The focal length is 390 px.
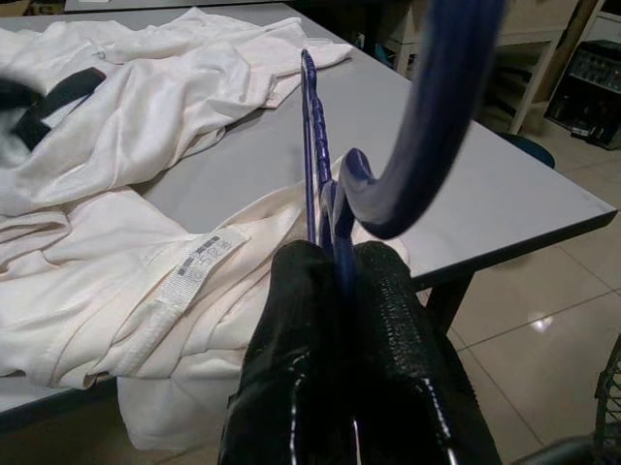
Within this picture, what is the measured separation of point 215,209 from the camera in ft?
0.917

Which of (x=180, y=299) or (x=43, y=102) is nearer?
(x=180, y=299)

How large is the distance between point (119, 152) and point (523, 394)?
987 mm

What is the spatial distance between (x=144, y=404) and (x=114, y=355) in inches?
1.14

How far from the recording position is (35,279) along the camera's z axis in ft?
0.643

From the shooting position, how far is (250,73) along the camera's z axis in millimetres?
417

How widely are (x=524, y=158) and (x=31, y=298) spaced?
39.1 cm

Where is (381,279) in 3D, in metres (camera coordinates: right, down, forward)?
(0.013, 0.009, 0.071)

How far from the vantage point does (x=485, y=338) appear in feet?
3.330

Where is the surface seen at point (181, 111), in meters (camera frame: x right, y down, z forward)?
(-0.107, -0.100, 0.337)

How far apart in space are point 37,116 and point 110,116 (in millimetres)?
47

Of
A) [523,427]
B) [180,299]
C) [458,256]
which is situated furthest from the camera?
[523,427]

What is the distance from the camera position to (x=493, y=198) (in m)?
0.314

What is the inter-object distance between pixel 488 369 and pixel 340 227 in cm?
102.8

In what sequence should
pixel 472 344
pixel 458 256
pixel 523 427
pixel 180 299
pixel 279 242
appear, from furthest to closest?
pixel 472 344
pixel 523 427
pixel 458 256
pixel 279 242
pixel 180 299

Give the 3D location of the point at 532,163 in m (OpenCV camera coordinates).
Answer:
(0.206, -0.060, 0.360)

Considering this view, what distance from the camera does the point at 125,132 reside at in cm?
29.4

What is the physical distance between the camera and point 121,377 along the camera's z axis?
0.581ft

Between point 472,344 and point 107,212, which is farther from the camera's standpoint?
point 472,344

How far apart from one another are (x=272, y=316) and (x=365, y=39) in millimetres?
1030

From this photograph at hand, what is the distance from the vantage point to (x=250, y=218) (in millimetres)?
231

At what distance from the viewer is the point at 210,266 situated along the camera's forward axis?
0.191 meters

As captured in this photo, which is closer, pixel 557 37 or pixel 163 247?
pixel 163 247
